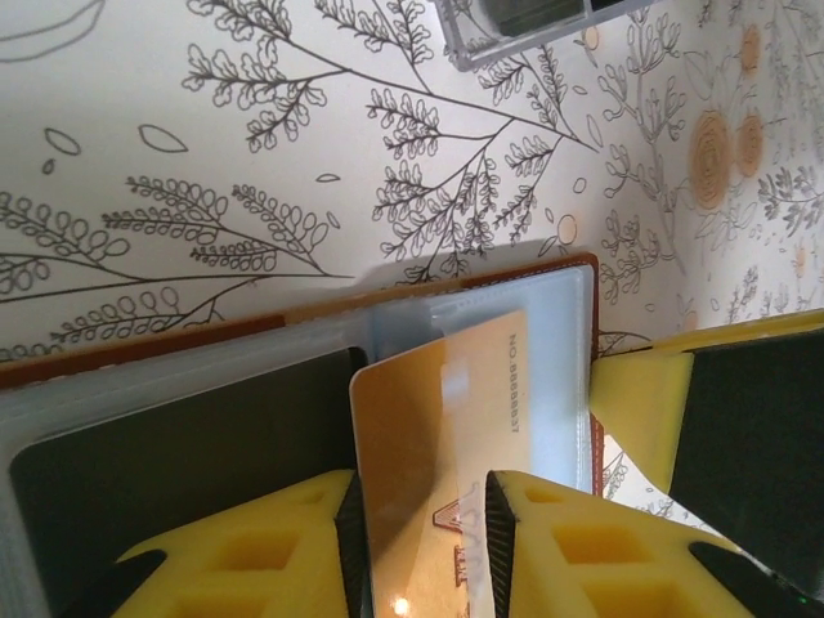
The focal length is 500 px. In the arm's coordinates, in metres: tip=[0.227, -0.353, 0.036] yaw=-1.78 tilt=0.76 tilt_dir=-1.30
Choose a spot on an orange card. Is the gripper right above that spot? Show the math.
Orange card: at (442, 408)
Where the gripper would land: (416, 487)
Offset right in the image ≈ 0.007 m
Offset up in the image ≈ 0.013 m
Image right, in the arm's axes = (cos(yaw), sin(yaw)) = (cos(-1.78), sin(-1.78)) = (-0.208, -0.978)
Image up, in the arm's axes = (-sin(yaw), cos(yaw)) = (0.978, -0.208)
Move = offset right * image right + offset up * image up = 0.007 * (-0.208, -0.978) + 0.013 * (0.978, -0.208) = (0.011, -0.010) m
Goal = tip + move = (0.227, -0.353) + (0.011, -0.010) = (0.238, -0.363) m
Length of the move = sqrt(0.011^2 + (-0.010)^2) = 0.015 m
Lined up (within 0.02 m)? 0.015 < 0.02, so yes
